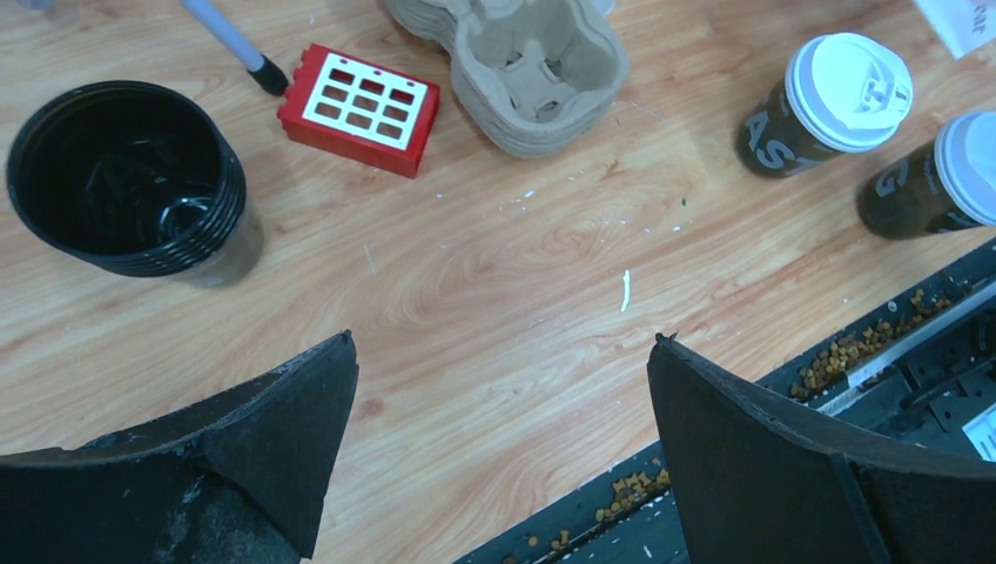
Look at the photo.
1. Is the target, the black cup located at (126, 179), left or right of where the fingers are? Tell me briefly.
Should be left.
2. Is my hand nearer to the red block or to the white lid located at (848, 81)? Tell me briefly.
The nearer one: the red block.
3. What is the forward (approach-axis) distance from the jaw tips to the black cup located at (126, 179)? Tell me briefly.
0.143 m.
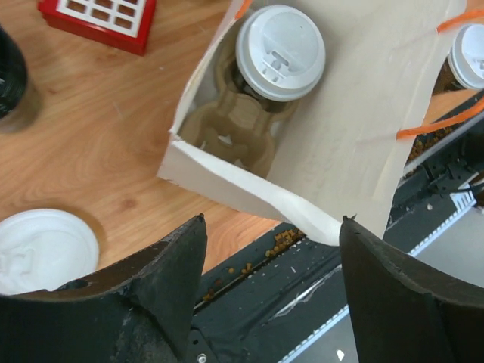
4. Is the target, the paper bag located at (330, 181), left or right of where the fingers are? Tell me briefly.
Should be right.
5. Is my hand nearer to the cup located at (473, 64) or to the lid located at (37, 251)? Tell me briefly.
The nearer one: the lid.
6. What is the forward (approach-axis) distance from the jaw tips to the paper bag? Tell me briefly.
0.071 m.
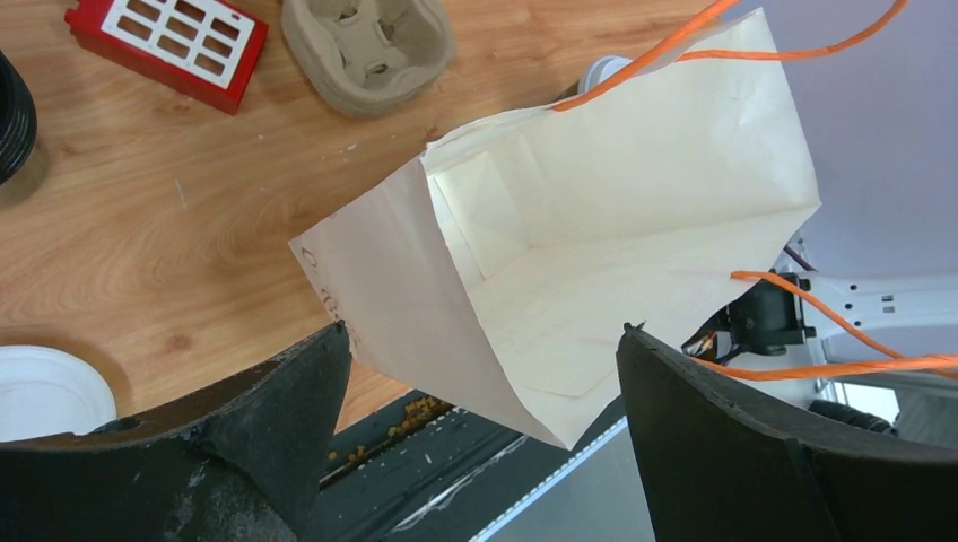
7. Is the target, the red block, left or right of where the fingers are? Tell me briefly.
Should be left.
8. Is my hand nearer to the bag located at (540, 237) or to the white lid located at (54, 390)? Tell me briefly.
The nearer one: the white lid.
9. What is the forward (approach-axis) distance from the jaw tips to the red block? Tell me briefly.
0.240 m.
